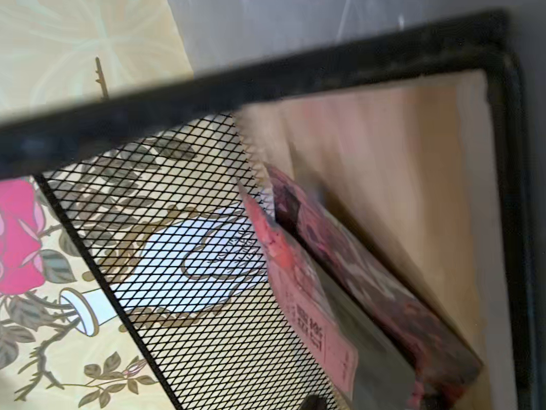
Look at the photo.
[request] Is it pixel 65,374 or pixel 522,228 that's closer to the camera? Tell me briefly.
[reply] It looks like pixel 522,228 is nearer.
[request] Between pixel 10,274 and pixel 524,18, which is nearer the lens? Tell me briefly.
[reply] Closer: pixel 524,18
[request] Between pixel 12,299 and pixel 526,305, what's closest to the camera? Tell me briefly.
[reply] That would be pixel 526,305.
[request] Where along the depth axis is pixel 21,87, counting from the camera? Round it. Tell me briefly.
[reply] That's 0.38 m.
